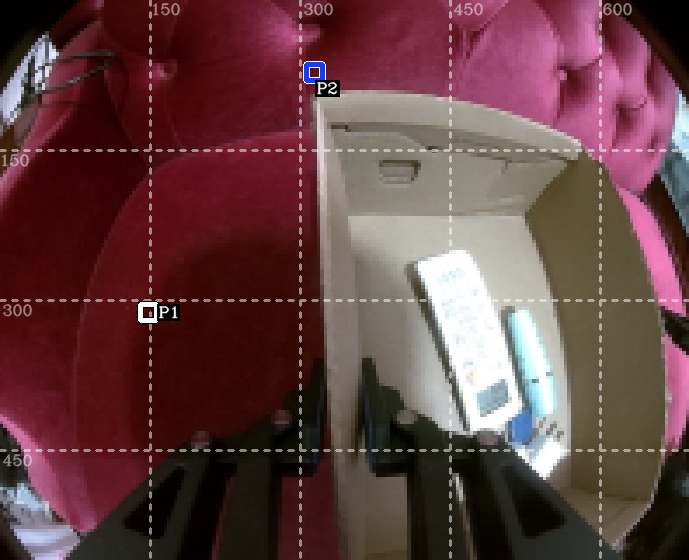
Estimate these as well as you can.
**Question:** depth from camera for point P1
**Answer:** About 19.7 cm

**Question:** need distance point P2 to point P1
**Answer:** About 31.3 cm

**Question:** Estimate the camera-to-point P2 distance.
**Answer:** About 22.4 cm

